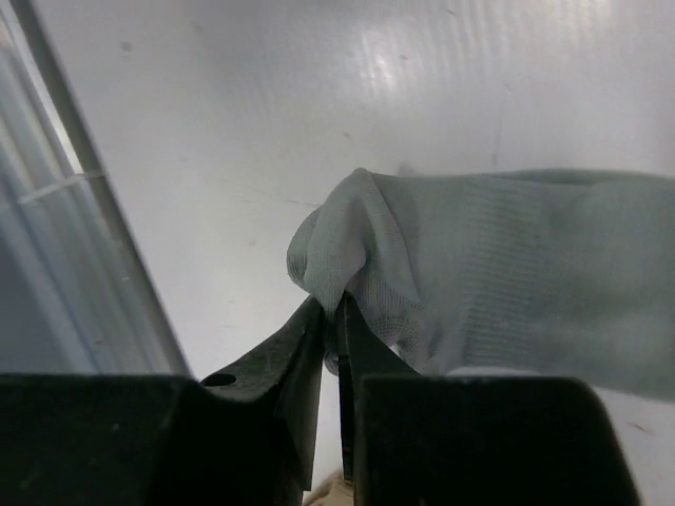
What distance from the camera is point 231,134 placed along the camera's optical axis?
0.180 meters

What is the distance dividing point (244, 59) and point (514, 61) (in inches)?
4.03

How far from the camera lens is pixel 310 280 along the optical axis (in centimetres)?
13.2

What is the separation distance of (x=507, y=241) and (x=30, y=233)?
27.5cm

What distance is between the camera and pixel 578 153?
13.5 centimetres

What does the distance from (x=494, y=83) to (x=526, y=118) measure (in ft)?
0.052

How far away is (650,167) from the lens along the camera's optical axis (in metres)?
0.129

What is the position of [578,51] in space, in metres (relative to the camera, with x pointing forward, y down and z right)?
(0.126, -0.061, 0.071)

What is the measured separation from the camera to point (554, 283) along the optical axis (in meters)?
0.146

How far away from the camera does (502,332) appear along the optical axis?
15.6cm

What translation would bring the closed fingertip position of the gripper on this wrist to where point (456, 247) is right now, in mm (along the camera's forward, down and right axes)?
(2, -20, 45)

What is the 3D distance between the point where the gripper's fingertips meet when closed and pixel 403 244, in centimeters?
3.3

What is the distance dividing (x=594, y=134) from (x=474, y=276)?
0.199ft

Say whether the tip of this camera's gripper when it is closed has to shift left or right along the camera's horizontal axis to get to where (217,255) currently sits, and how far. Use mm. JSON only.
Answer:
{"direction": "left", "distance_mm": 59}

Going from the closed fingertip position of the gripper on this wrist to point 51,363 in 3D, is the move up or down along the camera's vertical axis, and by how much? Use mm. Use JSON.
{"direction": "down", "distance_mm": 62}

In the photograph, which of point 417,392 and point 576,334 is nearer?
point 417,392

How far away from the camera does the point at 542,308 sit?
0.491 feet

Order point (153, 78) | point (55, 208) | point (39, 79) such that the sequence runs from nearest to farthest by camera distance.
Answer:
point (153, 78) < point (39, 79) < point (55, 208)

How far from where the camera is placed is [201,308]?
8.86 inches

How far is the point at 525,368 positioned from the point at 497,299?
31 millimetres

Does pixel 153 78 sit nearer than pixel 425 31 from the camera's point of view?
No

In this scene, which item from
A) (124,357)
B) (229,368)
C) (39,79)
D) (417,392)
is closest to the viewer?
(417,392)

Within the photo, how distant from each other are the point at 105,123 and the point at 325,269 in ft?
0.499

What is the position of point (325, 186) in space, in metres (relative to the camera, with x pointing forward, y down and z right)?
(0.173, -0.027, -0.009)

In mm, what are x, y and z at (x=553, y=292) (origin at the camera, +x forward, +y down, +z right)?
(147, 15, 74)

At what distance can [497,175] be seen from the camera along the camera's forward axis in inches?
5.76

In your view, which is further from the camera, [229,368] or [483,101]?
[483,101]
